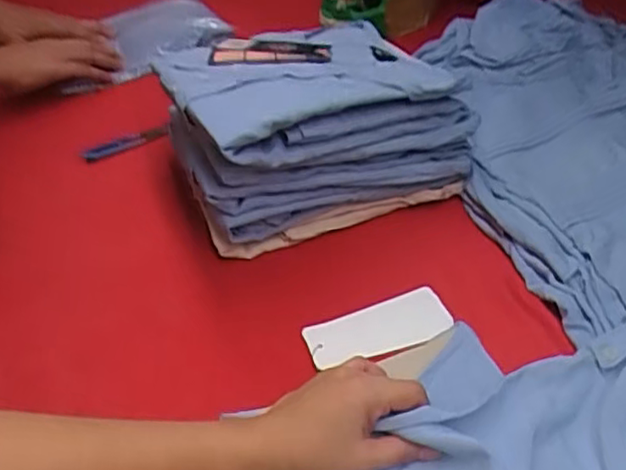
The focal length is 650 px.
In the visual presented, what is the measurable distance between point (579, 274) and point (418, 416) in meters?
0.197

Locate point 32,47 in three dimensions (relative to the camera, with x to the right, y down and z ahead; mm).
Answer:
(-398, -267, 917)

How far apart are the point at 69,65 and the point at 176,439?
65.8cm

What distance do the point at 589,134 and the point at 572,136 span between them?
1.7 cm

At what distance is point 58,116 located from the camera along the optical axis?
2.664 feet

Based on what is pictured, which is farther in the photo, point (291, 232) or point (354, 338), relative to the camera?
point (291, 232)

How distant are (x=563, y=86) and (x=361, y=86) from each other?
0.970 feet

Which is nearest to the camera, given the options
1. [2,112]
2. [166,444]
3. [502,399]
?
[166,444]

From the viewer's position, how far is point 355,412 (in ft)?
1.341

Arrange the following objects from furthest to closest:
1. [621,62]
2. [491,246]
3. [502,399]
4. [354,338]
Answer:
[621,62]
[491,246]
[354,338]
[502,399]

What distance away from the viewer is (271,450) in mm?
404

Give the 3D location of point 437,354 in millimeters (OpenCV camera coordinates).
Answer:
(97, 93, 503)

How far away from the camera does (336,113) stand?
20.94 inches

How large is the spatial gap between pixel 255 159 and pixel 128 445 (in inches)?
9.60

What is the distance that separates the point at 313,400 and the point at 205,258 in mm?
249

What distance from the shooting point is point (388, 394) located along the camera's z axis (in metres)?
0.424

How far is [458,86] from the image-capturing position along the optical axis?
1.976 feet

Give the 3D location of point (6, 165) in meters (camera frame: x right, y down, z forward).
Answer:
(-0.412, -0.093, 0.868)

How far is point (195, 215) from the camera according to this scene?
0.639 metres

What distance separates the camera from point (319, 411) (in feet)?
1.345

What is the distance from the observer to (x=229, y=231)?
0.576 meters

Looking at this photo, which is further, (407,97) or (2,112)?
(2,112)

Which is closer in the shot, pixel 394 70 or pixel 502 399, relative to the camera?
pixel 502 399
